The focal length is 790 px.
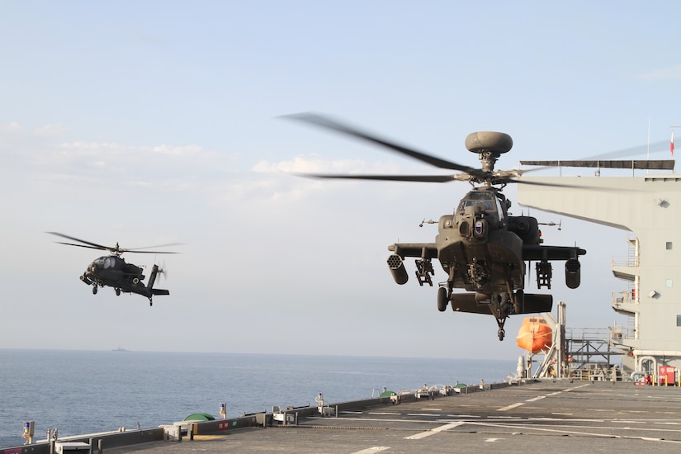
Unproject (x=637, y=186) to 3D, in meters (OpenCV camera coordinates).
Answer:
(26.35, -3.62, 69.94)

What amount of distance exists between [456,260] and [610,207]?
1807 inches

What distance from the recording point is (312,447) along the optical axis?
23359mm

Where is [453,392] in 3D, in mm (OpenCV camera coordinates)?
(7590, 11108, 52938)

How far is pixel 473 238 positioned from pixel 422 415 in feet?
40.8

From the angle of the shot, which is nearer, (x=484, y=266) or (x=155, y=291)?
(x=484, y=266)

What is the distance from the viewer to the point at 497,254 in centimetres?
2772

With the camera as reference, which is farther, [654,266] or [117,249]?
[654,266]

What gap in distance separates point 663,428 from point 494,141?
44.0 feet

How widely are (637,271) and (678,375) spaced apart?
9357 millimetres

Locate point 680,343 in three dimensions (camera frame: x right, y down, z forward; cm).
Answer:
(2924, 1004, 6781)

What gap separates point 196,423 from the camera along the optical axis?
2673 cm

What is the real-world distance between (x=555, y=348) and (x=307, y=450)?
61.3 metres

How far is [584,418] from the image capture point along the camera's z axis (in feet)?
118

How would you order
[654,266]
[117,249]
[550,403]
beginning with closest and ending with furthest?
[550,403] → [117,249] → [654,266]

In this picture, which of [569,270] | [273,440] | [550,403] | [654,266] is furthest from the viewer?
[654,266]

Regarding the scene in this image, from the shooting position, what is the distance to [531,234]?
102ft

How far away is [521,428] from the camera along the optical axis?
100 ft

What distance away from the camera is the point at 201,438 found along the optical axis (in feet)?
84.9

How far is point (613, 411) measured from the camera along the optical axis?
40.0m

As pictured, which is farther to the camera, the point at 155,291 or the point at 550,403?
the point at 155,291

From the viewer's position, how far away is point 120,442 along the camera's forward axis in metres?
23.3

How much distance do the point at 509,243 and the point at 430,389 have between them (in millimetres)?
22744
